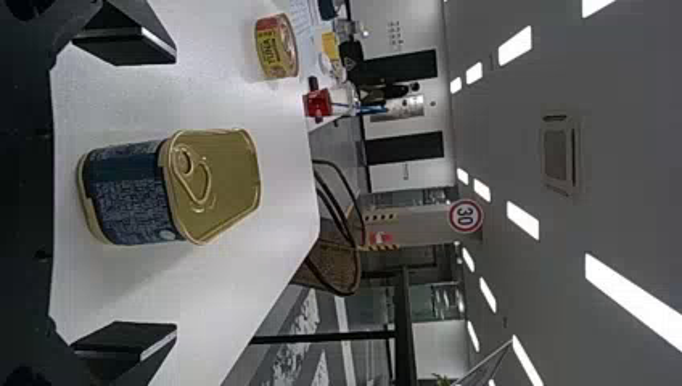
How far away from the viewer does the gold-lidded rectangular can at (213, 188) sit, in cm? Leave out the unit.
19.3
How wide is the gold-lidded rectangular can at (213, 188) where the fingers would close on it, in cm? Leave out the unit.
4.7
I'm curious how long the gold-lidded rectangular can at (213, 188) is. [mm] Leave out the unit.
109
